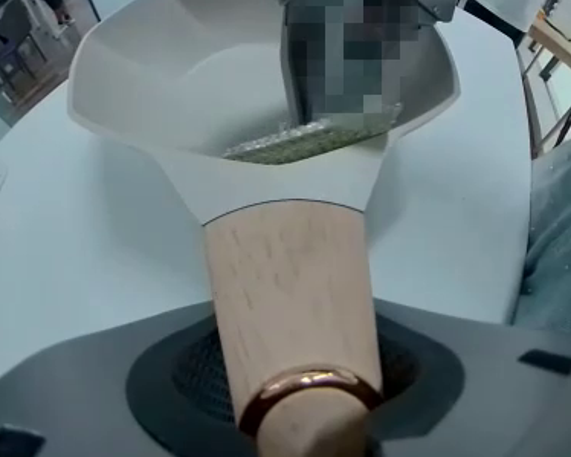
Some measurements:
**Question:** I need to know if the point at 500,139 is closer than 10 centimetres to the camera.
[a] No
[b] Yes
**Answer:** a

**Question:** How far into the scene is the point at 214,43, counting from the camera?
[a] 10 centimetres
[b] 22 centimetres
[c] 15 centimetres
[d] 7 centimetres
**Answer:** b

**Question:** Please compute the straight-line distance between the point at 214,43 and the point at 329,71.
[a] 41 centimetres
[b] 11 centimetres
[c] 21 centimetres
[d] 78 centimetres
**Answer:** c

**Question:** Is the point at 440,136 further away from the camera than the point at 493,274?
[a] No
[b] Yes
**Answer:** b

